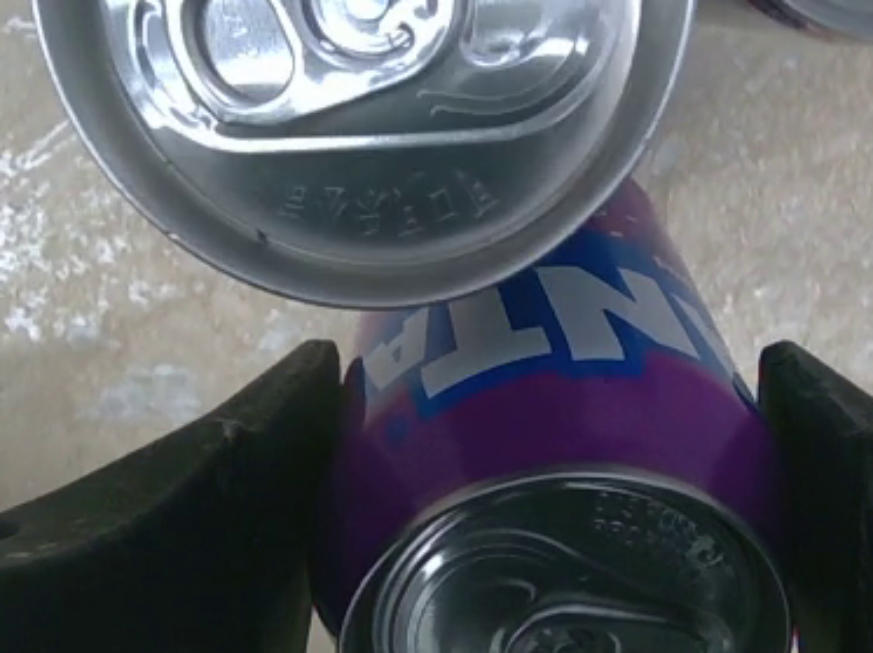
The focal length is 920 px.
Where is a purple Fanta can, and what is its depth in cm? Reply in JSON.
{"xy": [551, 593], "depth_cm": 10.4}
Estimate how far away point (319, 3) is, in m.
0.09
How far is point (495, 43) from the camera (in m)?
0.09
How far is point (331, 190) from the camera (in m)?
0.09
